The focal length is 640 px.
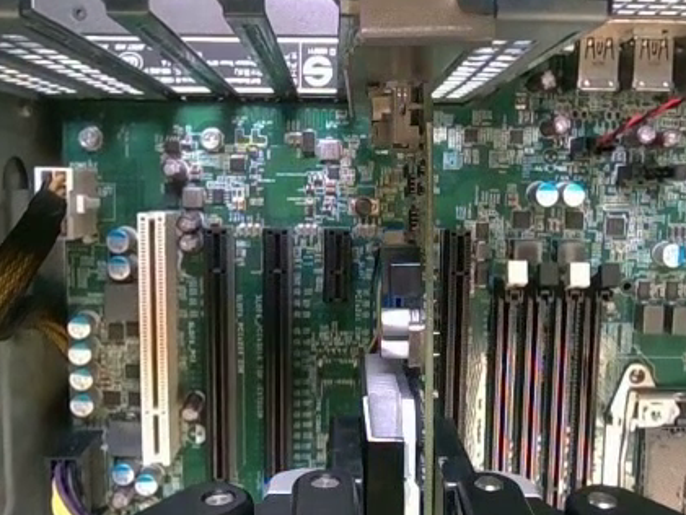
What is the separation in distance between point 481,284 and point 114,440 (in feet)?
0.46

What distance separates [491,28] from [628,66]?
11.6 cm

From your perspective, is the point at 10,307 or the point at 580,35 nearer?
the point at 580,35

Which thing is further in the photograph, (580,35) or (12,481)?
(12,481)

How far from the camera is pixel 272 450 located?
228mm

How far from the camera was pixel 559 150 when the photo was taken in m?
0.22

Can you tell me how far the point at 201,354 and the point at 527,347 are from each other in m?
0.12

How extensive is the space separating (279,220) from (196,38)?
0.305ft

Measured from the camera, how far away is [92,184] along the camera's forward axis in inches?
8.44

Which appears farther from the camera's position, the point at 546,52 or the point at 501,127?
the point at 501,127

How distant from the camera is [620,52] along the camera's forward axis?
0.21 m

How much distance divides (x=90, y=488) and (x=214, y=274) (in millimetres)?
83

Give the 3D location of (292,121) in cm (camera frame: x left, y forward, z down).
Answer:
(1.7, 21.9, -4.7)

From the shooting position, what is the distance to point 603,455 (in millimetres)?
231

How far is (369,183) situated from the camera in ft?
0.73

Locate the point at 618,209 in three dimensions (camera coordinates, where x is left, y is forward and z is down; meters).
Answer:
(-0.096, 0.224, -0.017)

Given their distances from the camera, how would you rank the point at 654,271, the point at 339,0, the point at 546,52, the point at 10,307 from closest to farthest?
the point at 339,0 → the point at 546,52 → the point at 10,307 → the point at 654,271

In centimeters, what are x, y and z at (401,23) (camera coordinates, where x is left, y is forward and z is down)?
(-1.0, 11.1, -4.1)

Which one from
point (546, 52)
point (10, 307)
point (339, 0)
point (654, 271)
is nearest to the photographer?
point (339, 0)

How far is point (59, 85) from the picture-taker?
7.36 inches

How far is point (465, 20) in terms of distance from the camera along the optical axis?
0.11 m

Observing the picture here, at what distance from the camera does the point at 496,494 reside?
107mm

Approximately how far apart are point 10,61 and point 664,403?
0.23 m
